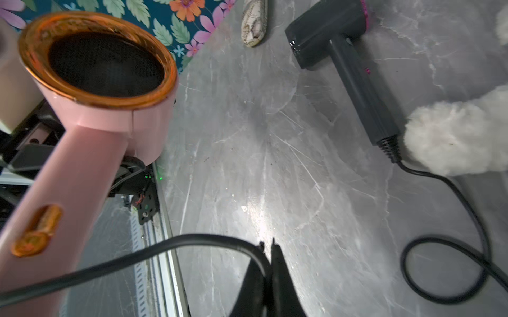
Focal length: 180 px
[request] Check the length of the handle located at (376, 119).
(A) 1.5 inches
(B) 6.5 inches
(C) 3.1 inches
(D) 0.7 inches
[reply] B
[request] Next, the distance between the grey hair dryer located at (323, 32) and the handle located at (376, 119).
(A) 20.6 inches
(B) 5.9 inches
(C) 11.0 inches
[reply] B
